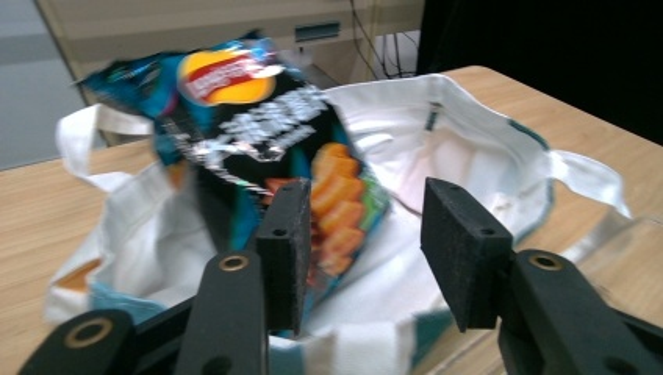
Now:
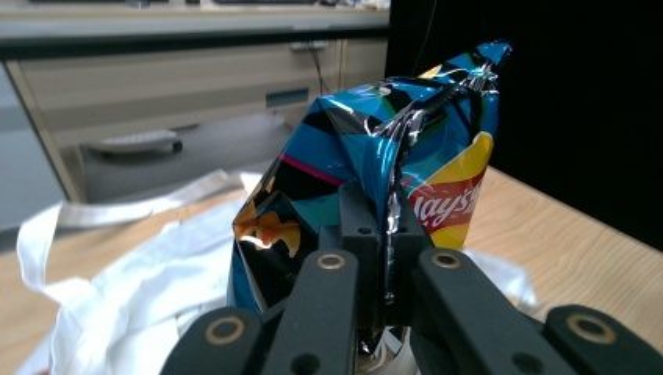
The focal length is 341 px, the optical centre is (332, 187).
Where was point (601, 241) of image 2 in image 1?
out of view
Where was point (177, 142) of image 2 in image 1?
hidden
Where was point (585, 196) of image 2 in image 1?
hidden
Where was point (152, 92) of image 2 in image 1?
[178, 23]
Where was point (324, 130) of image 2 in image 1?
moved
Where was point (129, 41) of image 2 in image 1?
out of view
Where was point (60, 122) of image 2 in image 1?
[88, 53]
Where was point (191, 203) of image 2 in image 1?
hidden
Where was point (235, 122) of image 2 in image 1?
hidden
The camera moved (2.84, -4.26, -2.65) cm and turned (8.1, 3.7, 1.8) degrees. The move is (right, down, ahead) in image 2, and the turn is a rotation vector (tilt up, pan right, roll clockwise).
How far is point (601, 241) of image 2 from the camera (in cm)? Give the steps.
Same point in image 1: out of view, so can't triangulate
Estimated depth ≈ 44.8 cm
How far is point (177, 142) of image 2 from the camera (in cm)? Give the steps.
Same point in image 1: hidden, so can't triangulate
Estimated depth ≈ 181.0 cm
